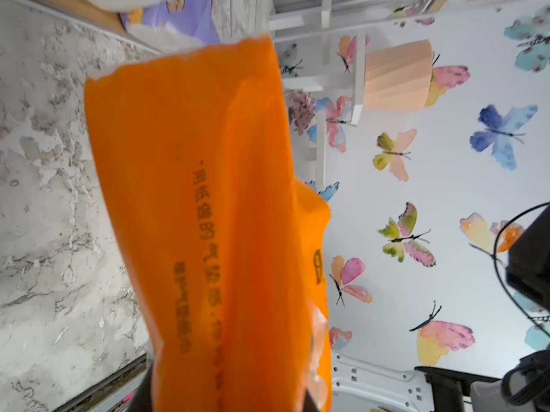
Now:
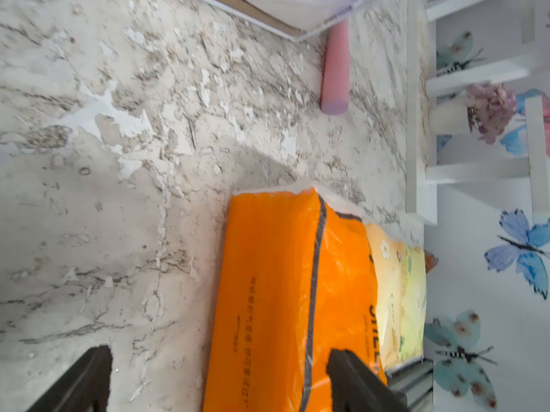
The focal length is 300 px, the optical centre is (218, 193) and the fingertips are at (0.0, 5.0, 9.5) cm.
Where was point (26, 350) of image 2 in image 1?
out of view
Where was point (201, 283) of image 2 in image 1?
[101, 255]
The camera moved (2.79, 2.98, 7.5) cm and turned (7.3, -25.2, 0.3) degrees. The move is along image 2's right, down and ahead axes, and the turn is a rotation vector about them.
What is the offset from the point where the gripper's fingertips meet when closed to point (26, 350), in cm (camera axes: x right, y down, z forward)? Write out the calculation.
Match in image 1: out of view, so can't triangulate
Depth by eye ≈ 12.0 cm
Right of the camera ≈ -7.7 cm
Down from the camera ≈ 5.9 cm
From the fingertips = (right, down, depth) − fingertips = (-7.7, 5.9, 12.0) − (0.0, 5.0, 9.5) = (-7.7, 0.9, 2.5) cm
Would the fingertips close on that exact spot? no
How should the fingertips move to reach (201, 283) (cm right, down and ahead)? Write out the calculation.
Match in image 1: (101, 255)
Lens distortion: small
Corrected for the turn = (101, 255) rotated by (-7.3, 25.2, -0.3) degrees = (237, 291)
Shift in x = 237 − 201 = 36 px
Pixels from centre = 237 − 218 = 19 px
Depth = (focal length × move right − pixels from centre × move ahead) / shift = (300 × 2.79 − 19 × 7.5) / 36 = (837 − 142.5) / 36 = 694.5 / 36 = 19.3 cm
Right of the camera ≈ -1.1 cm
Down from the camera ≈ 5.4 cm
From the fingertips = (right, down, depth) − fingertips = (-1.1, 5.4, 19.3) − (0.0, 5.0, 9.5) = (-1.1, 0.4, 9.8) cm
Would the fingertips close on that exact spot? no
